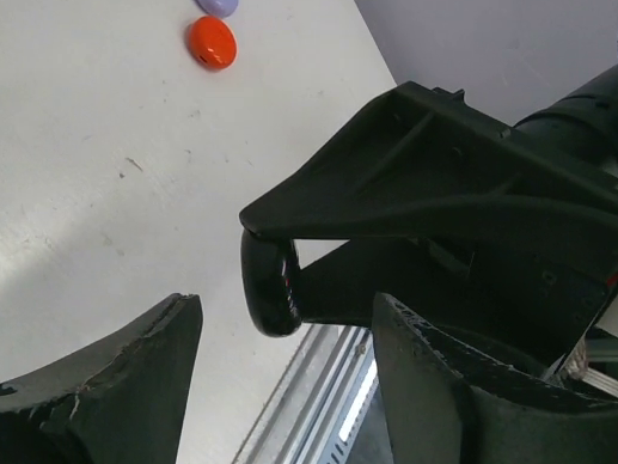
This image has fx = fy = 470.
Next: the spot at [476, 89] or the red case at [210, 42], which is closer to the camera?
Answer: That's the red case at [210, 42].
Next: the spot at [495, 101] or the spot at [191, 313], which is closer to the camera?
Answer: That's the spot at [191, 313].
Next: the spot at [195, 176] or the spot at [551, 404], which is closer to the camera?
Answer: That's the spot at [551, 404].
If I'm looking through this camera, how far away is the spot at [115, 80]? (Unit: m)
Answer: 0.365 meters.
